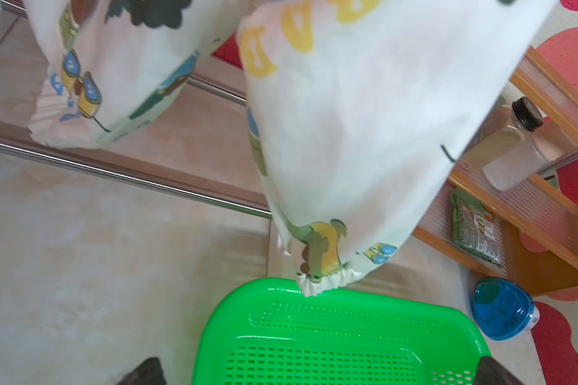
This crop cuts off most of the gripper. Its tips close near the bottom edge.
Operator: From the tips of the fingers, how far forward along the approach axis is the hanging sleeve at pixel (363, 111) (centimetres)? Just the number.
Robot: 3.4
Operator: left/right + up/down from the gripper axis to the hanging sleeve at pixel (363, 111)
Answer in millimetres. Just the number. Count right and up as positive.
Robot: (13, 65)
